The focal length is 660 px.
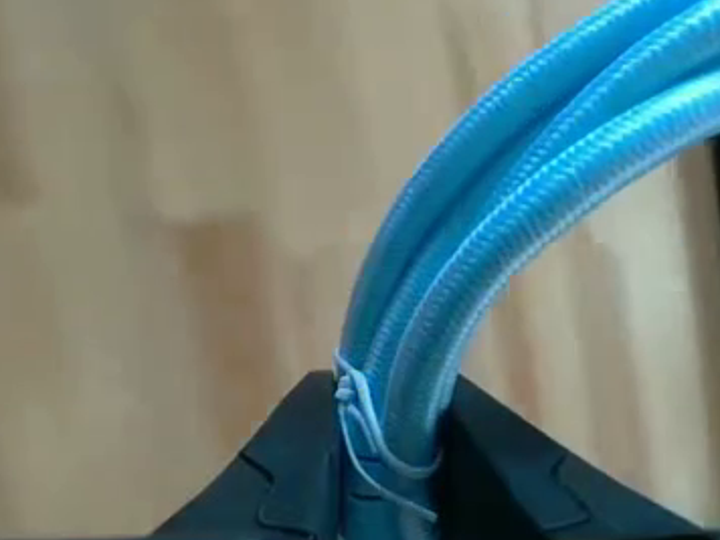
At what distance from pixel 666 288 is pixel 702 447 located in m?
0.09

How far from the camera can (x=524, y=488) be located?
0.07 m

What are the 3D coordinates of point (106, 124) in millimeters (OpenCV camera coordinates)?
(-94, -54, 239)

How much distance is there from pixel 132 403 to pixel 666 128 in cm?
21.9

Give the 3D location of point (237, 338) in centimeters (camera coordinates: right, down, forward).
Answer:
(-5.0, 2.8, 26.2)

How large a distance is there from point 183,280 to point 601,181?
19.7 centimetres

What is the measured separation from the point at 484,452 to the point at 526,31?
10.58 inches

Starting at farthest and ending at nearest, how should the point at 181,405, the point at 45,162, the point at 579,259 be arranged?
1. the point at 579,259
2. the point at 181,405
3. the point at 45,162

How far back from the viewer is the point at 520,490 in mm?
67

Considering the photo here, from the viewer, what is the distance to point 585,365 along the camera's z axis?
12.88 inches

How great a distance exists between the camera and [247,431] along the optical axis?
0.874ft

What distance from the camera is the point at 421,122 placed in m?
0.29

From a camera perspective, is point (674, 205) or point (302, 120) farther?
point (674, 205)

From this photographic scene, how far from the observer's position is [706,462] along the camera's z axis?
36.2cm

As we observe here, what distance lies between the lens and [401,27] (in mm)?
280

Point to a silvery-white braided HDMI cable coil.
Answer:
(619,102)

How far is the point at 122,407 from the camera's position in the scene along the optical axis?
0.25 meters

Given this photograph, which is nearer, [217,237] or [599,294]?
[217,237]
